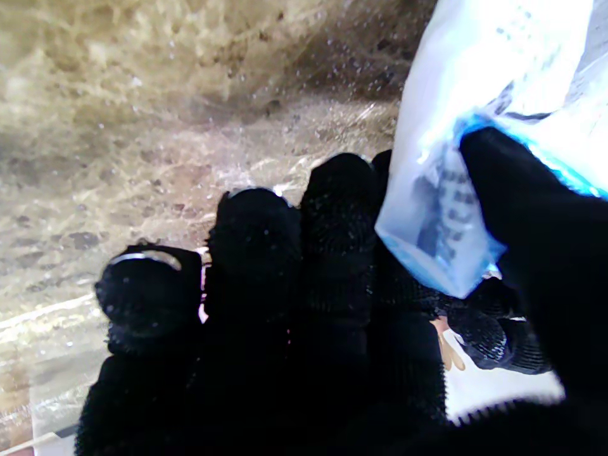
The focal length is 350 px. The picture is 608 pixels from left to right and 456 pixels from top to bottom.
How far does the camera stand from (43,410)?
0.323 metres

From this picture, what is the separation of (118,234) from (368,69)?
0.110 meters

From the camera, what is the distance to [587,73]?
0.184 metres

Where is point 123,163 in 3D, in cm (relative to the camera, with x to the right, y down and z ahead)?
(-5.4, -1.9, 10.5)

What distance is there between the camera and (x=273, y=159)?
13.3 centimetres

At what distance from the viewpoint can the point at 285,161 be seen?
0.137 metres

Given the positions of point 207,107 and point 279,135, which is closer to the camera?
point 207,107

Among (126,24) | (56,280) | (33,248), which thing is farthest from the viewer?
(56,280)

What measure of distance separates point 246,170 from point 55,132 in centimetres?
6.0

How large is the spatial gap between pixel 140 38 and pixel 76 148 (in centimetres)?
3.7

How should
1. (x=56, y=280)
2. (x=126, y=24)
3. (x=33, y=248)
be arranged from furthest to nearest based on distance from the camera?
(x=56, y=280) > (x=33, y=248) > (x=126, y=24)

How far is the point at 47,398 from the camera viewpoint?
11.53 inches

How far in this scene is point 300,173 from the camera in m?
0.151

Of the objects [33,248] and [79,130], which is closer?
[79,130]

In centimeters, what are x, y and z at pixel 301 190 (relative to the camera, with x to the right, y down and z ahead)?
(-0.1, -1.8, 16.2)

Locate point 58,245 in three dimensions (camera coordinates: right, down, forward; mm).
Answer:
(-88, 6, 126)

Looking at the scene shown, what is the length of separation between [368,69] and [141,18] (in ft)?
0.224

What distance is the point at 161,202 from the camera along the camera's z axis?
0.422 ft

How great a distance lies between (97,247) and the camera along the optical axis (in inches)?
5.40

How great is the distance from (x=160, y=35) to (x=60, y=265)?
10.4 centimetres

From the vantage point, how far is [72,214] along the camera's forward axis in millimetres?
115

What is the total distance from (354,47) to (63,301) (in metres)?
0.165

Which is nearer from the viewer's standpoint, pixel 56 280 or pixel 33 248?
pixel 33 248
